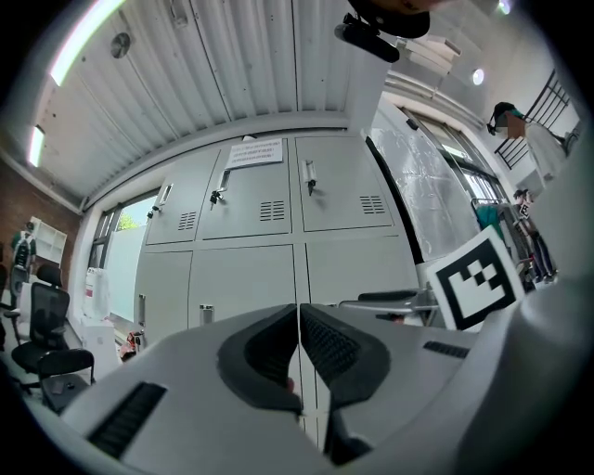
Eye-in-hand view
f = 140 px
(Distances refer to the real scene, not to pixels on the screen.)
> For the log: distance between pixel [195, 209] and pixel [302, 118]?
54 in
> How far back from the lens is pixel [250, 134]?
48 in
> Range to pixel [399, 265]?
12 in
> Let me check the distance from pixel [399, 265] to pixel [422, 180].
17 in
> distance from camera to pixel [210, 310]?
12 in
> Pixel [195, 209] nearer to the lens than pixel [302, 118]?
yes
